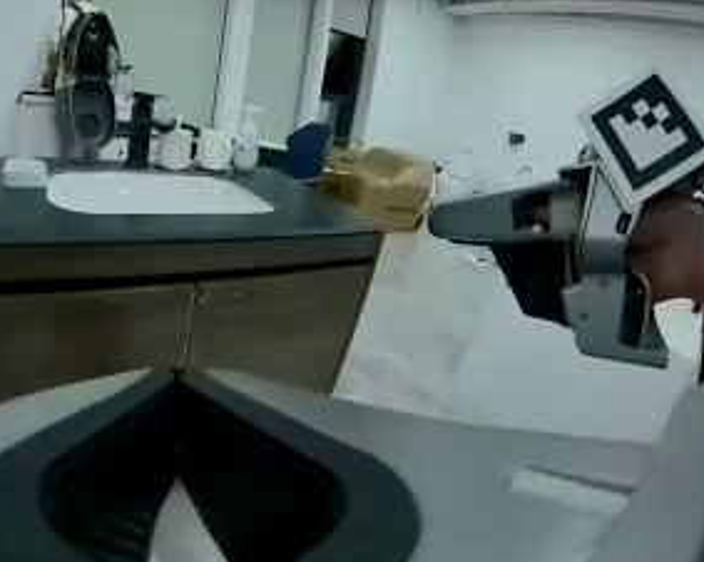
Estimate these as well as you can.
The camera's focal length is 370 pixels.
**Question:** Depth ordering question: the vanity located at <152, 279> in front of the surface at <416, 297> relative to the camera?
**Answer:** Yes.

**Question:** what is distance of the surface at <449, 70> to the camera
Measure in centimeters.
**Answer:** 504 cm.

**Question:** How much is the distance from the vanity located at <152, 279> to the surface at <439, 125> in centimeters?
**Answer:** 548 cm.

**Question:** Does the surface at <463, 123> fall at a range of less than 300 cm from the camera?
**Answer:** No.

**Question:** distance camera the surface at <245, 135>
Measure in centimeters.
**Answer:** 88 cm.

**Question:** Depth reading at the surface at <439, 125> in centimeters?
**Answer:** 531 cm.

